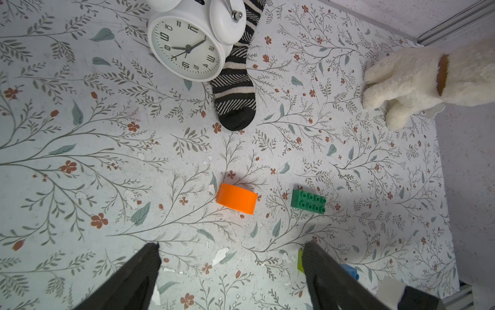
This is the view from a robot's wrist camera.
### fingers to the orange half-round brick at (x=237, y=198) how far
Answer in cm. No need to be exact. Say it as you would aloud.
seventeen centimetres

